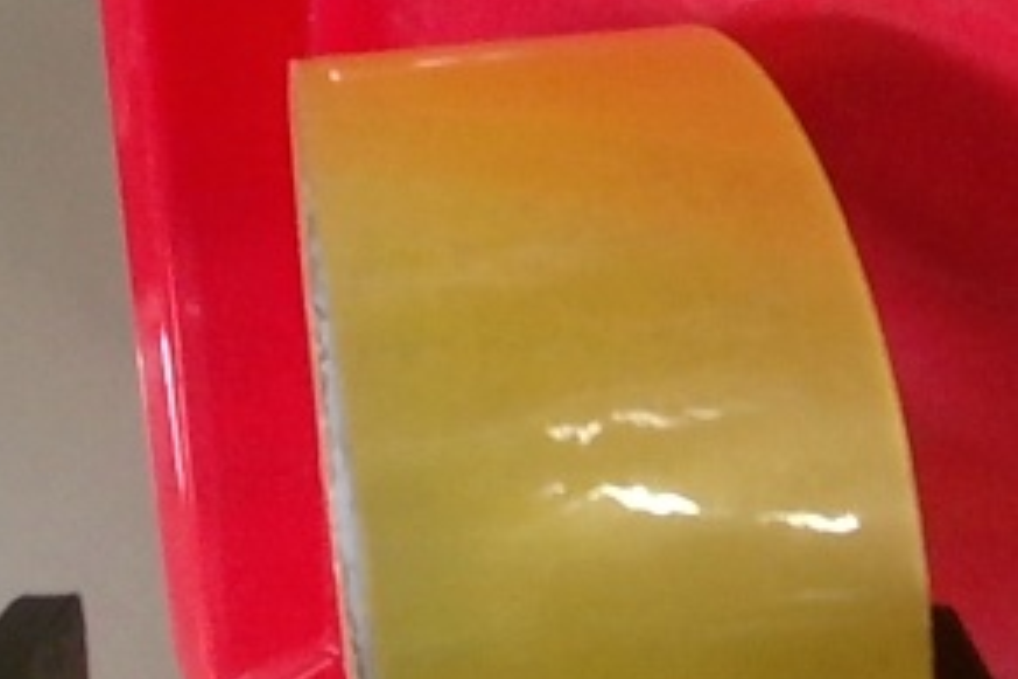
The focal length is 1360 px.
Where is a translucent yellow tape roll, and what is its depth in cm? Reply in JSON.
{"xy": [638, 600], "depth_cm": 11.4}
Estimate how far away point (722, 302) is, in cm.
12.3
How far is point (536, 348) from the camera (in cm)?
11.9
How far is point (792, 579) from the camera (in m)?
0.116
